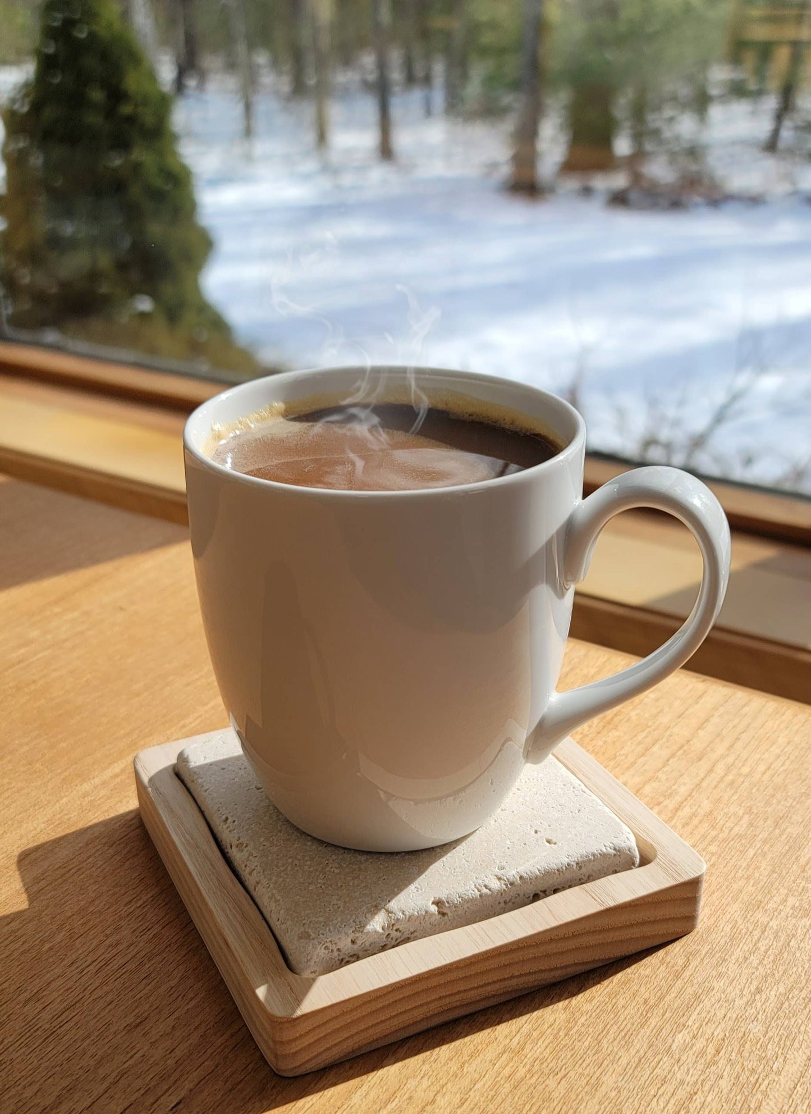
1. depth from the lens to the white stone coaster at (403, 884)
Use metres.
~0.374 m
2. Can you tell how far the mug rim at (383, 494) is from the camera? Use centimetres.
~33.4 cm
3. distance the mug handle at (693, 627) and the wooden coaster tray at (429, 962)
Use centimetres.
~9.7 cm
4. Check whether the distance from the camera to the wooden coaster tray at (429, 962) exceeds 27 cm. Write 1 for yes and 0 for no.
1
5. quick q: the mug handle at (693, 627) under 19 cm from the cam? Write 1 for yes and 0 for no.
0
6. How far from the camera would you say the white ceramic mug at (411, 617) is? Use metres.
~0.344 m
